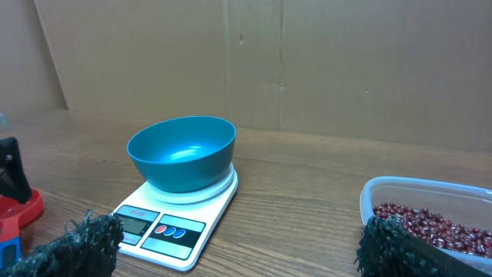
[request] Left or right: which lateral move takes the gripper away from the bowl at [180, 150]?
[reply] Right
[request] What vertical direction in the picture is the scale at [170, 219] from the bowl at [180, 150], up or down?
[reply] Down
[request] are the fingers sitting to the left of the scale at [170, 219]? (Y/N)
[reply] N
